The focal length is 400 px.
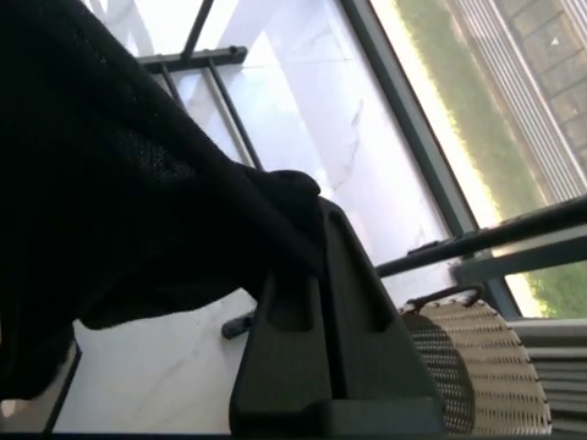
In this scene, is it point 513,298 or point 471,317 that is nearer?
point 471,317

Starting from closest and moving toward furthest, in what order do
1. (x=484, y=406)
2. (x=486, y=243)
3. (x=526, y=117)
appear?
1. (x=486, y=243)
2. (x=484, y=406)
3. (x=526, y=117)

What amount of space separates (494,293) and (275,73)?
3.418 feet

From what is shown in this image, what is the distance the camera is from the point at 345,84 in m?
1.405

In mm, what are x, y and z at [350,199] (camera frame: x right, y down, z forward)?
(181, -63, 1261)

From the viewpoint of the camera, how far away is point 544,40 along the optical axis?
1120 millimetres

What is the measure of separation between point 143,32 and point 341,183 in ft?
2.372

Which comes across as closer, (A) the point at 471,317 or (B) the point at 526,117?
(A) the point at 471,317

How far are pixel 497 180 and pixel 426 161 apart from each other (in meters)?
0.237

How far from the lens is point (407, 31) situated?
4.691 feet

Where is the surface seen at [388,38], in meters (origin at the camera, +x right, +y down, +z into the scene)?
(0.358, -0.682, 1.497)

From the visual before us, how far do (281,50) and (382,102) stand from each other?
41.8 cm

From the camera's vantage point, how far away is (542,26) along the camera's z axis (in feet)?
3.650

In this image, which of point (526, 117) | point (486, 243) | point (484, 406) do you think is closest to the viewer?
point (486, 243)

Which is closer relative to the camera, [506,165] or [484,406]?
[484,406]

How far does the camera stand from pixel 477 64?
4.192ft

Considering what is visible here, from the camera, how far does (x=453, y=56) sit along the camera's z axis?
1.335 meters

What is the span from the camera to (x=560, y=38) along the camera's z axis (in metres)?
1.089

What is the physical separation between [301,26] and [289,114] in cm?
37.7

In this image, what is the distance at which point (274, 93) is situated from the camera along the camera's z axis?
124.0 cm

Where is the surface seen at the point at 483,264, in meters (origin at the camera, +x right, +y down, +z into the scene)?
(0.613, 0.144, 1.291)

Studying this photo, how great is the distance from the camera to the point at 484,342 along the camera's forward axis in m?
0.804

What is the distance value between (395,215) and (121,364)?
3.053ft
